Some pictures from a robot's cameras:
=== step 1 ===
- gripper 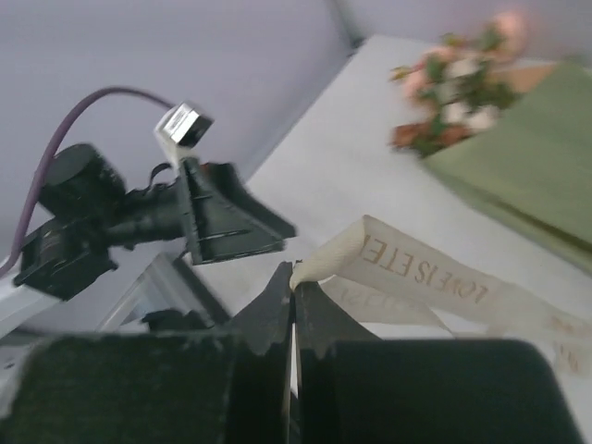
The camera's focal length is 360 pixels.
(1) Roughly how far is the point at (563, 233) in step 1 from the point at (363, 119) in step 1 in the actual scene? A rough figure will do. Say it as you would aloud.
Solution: four hundred sixteen millimetres
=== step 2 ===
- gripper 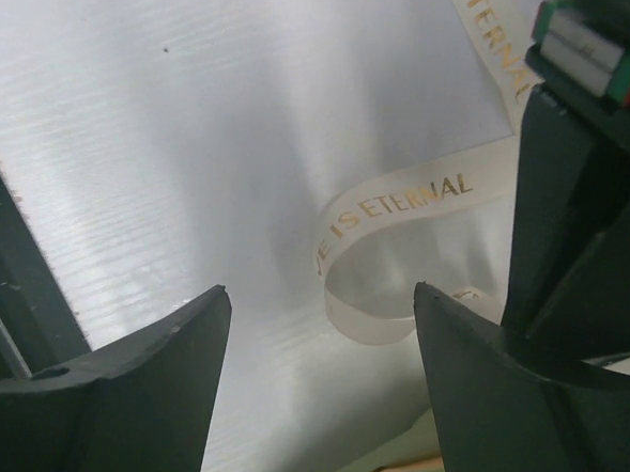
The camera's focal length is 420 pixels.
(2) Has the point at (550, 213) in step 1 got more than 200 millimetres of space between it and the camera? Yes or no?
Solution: yes
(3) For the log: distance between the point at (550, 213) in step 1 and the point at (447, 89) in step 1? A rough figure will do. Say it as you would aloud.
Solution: two hundred seventy-four millimetres
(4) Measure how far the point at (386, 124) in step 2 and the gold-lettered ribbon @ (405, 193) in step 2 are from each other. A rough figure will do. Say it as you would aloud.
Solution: thirty-one millimetres
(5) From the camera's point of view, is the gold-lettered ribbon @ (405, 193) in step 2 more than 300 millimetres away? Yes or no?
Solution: no
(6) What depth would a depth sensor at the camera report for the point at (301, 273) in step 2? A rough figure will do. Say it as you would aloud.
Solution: one hundred eighty-four millimetres
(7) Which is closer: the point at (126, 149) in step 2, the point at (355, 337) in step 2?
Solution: the point at (126, 149) in step 2
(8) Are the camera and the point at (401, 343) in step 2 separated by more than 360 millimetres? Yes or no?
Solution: no
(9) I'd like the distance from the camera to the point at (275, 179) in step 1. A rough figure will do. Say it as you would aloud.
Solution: seven hundred eighty-six millimetres
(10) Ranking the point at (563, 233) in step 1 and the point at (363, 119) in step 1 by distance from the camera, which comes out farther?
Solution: the point at (363, 119) in step 1
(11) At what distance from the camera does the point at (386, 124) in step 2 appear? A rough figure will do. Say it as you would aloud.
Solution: one hundred seventy-nine millimetres
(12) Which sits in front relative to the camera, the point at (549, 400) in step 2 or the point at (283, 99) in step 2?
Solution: the point at (549, 400) in step 2
